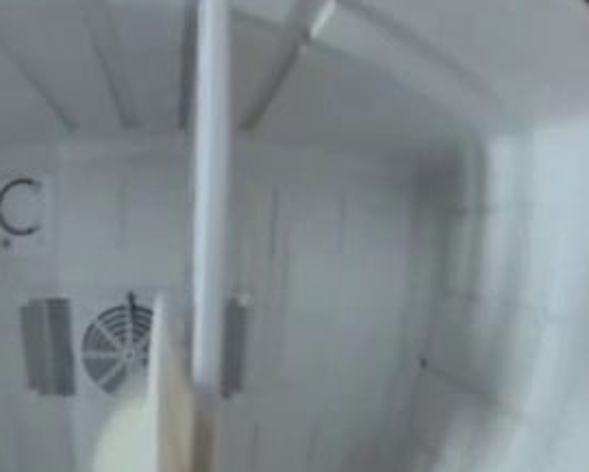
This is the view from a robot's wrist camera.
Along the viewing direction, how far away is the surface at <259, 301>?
10.3 in.
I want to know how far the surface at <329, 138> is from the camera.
10.3 in.
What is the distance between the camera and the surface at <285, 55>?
6.2 in.
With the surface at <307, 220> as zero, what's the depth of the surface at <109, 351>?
-2.5 in.
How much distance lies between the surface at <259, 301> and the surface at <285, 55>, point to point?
6.7 in.
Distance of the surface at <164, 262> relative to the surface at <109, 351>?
3.3 in.
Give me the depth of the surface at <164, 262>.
9.2 in.
